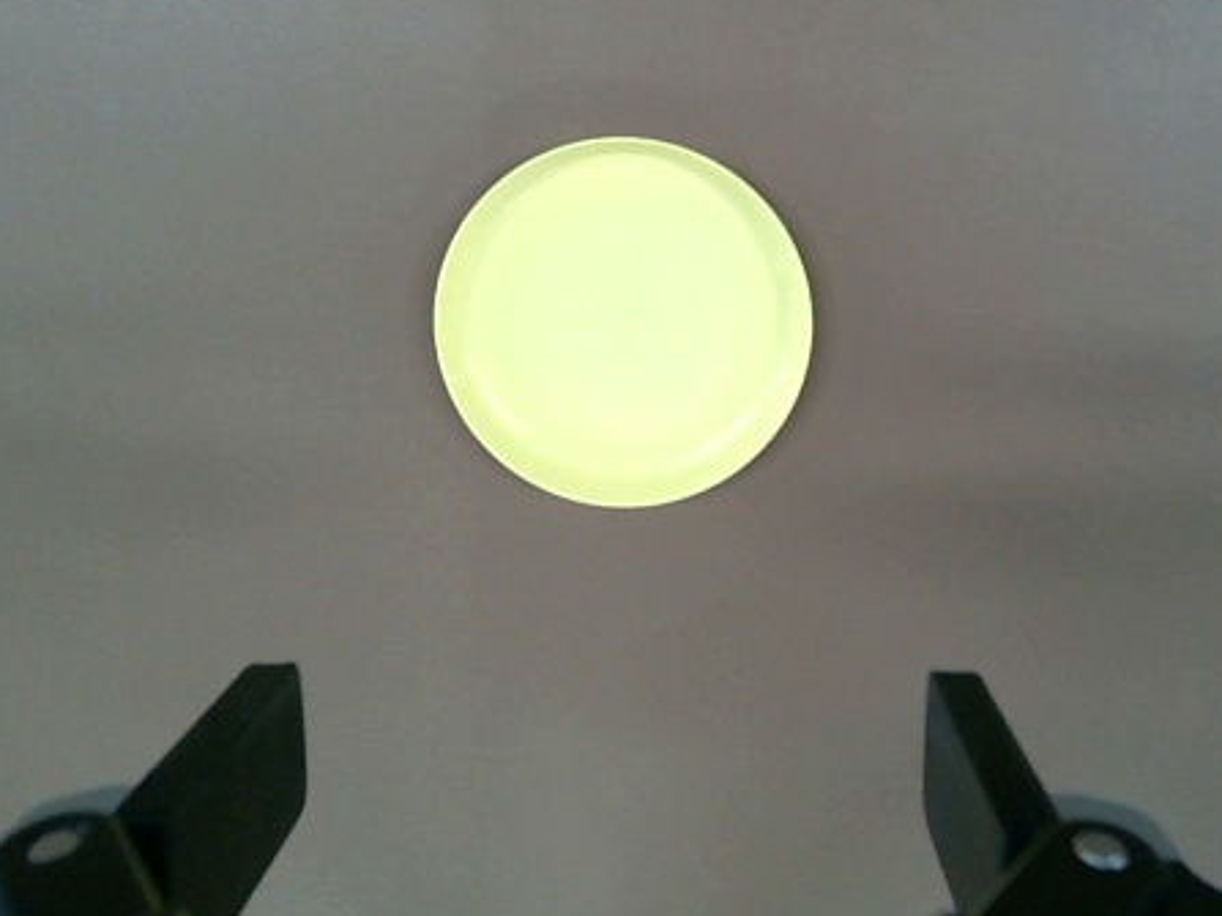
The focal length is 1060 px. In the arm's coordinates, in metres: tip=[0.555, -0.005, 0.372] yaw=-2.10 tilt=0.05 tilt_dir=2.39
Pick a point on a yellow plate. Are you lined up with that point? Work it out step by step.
Yellow plate: at (624, 293)
Going straight down, the gripper lands at: (675, 311)
Gap right in the image: about -0.025 m
Gap up in the image: about 0.009 m
Image right, in the arm's axes = (cos(yaw), sin(yaw)) = (cos(-2.10), sin(-2.10)) = (-0.505, -0.863)
Image up, in the arm's axes = (-sin(yaw), cos(yaw)) = (0.863, -0.505)
Move = gap right * image right + gap up * image up = -0.025 * (-0.505, -0.863) + 0.009 * (0.863, -0.505) = (0.020, 0.017) m
Goal = tip + move = (0.555, -0.005) + (0.020, 0.017) = (0.575, 0.012) m
Distance to move = sqrt(0.020^2 + 0.017^2) = 0.026 m
Lined up (within 0.02 m)? 0.026 >= 0.02, so no
